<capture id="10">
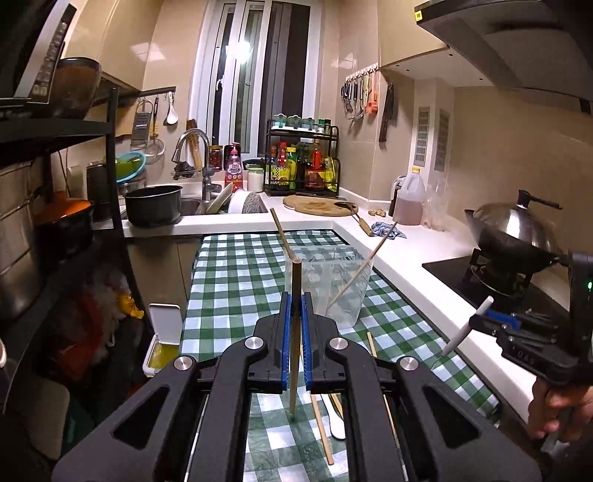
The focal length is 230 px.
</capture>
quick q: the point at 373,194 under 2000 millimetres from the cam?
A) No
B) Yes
B
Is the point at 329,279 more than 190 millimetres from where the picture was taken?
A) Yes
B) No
A
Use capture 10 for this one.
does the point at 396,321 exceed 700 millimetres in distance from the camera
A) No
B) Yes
A
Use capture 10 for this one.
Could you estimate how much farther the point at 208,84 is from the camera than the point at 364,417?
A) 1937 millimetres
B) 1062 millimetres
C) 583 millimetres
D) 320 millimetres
B
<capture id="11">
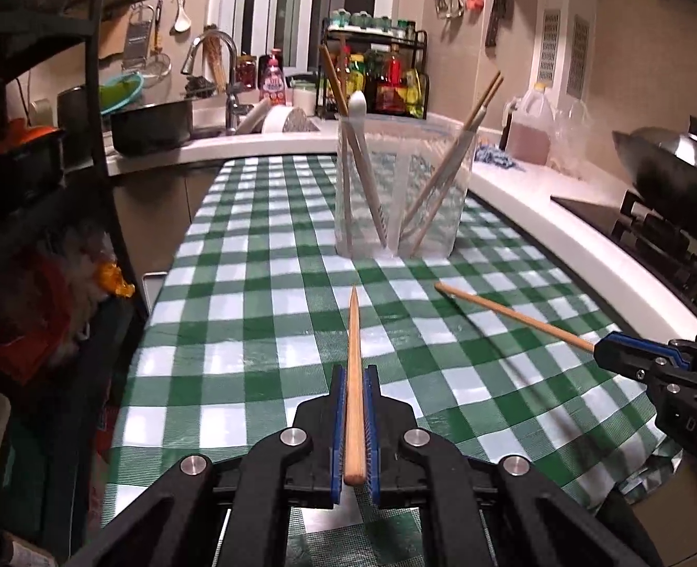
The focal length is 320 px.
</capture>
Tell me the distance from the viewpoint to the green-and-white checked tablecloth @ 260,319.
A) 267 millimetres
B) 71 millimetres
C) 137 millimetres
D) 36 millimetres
A
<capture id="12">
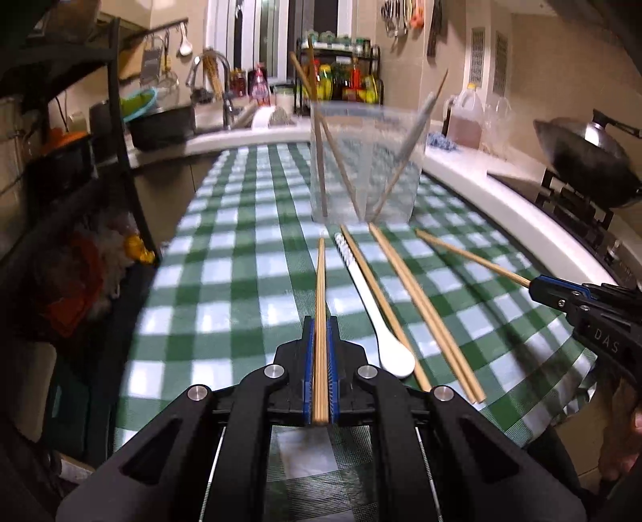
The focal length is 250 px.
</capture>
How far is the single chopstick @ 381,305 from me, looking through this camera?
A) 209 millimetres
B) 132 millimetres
A
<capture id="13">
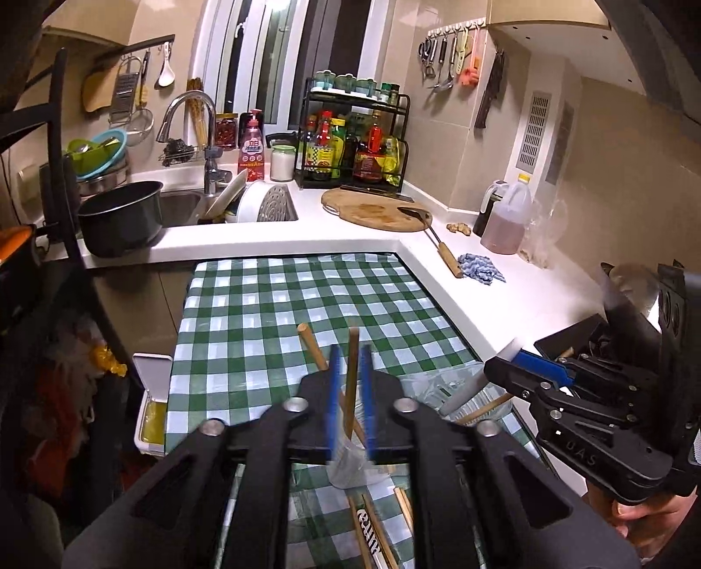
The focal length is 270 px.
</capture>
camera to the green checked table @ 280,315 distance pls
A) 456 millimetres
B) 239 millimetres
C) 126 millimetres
A
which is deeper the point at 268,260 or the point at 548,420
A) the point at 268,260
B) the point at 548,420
A
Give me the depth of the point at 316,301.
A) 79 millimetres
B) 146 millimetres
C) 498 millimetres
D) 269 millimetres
C
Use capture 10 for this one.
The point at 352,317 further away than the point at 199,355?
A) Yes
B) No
A
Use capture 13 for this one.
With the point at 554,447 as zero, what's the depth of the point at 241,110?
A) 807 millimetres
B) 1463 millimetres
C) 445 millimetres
A
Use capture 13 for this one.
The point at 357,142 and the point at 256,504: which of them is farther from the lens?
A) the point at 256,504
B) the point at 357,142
B
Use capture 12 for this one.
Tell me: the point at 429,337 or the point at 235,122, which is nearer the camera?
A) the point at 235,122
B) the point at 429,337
B
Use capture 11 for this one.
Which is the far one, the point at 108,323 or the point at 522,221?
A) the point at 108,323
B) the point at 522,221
A
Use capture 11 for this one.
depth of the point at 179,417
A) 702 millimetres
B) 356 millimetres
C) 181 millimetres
C
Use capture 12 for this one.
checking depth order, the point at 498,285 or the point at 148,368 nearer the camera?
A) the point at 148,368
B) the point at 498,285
A
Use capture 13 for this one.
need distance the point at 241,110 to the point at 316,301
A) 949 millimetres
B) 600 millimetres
A
